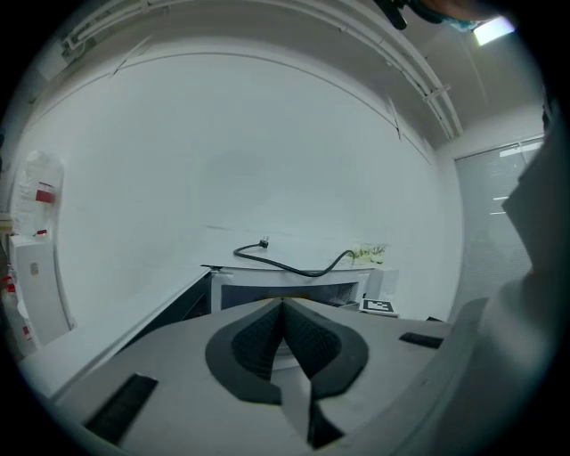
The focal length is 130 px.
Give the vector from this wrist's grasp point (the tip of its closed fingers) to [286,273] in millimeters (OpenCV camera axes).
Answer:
(-6, 25, 114)

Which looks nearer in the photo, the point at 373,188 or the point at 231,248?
the point at 231,248

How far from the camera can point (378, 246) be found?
0.628 meters

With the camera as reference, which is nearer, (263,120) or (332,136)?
(263,120)

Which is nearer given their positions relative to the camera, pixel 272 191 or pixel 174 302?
pixel 174 302

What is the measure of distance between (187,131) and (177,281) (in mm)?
690

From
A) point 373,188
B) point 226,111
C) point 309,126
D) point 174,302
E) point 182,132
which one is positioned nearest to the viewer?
point 174,302

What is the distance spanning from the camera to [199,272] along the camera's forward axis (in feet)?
0.500

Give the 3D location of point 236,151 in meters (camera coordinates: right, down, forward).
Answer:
(-0.212, -0.331, 0.517)

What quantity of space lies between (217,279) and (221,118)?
70.6cm

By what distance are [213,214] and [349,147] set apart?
2.738 ft

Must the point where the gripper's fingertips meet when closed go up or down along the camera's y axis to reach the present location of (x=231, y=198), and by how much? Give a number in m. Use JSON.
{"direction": "up", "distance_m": 0.174}

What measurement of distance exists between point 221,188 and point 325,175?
49.3 centimetres

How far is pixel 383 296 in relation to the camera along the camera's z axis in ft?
0.894

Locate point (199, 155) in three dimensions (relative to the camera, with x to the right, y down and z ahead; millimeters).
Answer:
(-365, -309, 471)

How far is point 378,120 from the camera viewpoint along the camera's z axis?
855 mm

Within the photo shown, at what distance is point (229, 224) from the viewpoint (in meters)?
0.502

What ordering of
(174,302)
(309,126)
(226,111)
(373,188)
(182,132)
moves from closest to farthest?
(174,302), (182,132), (226,111), (309,126), (373,188)

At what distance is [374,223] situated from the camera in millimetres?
735

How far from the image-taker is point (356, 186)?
0.701m

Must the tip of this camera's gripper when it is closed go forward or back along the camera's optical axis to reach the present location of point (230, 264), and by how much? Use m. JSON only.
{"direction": "forward", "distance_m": 0.092}

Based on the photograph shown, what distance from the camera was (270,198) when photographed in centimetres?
55.4

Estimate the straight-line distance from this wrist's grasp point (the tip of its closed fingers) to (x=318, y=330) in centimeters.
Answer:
4.8

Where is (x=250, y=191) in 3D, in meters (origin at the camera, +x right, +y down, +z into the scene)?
(-0.142, -0.150, 0.531)

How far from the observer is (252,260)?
0.810 feet

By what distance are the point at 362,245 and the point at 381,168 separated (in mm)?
615

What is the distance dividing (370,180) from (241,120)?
2.661ft
